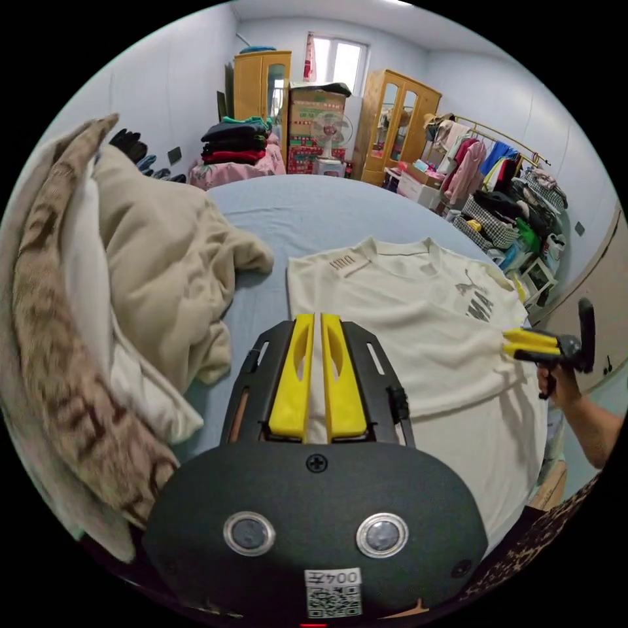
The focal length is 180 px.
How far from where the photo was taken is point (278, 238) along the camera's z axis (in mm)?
385

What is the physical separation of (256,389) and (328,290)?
0.255 metres

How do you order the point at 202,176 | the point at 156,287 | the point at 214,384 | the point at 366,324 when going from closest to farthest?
the point at 156,287 → the point at 214,384 → the point at 366,324 → the point at 202,176

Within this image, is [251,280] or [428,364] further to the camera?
[251,280]

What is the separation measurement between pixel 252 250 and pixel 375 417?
0.984ft

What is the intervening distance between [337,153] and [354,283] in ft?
9.207

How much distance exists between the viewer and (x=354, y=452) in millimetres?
48

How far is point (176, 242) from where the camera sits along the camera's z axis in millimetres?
191

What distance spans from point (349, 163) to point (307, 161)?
97.0 centimetres

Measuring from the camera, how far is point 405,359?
262 millimetres

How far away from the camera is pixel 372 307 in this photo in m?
0.305

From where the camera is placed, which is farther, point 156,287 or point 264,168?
point 264,168

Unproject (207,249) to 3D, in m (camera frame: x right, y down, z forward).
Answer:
(-0.196, -0.127, 0.285)

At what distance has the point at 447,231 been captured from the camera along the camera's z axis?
1.655ft

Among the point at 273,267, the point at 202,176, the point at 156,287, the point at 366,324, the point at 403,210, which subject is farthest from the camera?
the point at 202,176

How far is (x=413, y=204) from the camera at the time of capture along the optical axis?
57.5 centimetres

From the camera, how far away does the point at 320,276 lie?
12.74 inches

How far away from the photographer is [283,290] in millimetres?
313

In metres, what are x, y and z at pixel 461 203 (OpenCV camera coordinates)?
(1.678, -1.338, 1.475)

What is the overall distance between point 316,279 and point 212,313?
176mm

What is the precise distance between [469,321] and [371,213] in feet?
1.299

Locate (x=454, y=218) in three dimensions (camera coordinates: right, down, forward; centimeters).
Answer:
(118.0, -86.2, 117.3)

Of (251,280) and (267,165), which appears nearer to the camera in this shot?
(251,280)
